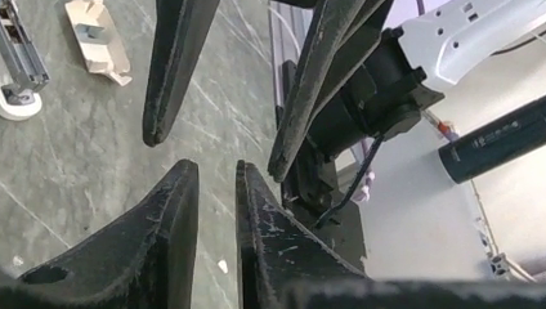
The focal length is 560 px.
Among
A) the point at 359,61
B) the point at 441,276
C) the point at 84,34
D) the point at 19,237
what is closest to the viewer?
the point at 359,61

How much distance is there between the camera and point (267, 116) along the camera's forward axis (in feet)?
1.875

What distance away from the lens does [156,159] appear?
0.412m

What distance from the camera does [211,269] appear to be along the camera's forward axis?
1.328 feet

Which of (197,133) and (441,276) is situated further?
(441,276)

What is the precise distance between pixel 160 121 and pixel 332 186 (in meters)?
0.440

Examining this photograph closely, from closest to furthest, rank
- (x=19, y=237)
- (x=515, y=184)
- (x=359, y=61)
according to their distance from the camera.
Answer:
1. (x=359, y=61)
2. (x=19, y=237)
3. (x=515, y=184)

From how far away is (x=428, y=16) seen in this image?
506mm

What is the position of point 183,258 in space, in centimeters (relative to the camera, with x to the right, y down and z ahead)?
(-1.8, 2.0, 11.0)

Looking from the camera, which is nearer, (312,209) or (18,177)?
(18,177)

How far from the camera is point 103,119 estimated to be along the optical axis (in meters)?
0.386

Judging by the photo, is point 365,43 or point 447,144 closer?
point 365,43

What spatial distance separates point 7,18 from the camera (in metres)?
0.325

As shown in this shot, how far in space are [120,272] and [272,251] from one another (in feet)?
0.076

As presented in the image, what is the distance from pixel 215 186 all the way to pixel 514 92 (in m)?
0.853

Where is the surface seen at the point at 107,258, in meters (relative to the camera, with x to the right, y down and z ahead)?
(-0.025, 0.015, 0.082)

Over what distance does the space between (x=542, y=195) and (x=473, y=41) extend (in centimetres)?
140.9

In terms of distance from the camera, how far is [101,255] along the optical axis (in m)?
0.083

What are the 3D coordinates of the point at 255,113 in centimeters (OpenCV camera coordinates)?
(-1.8, -4.1, 55.6)

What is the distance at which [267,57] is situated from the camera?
0.637 metres

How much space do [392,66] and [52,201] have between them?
330 millimetres

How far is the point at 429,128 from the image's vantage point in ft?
3.334

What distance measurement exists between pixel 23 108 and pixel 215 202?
0.557 ft
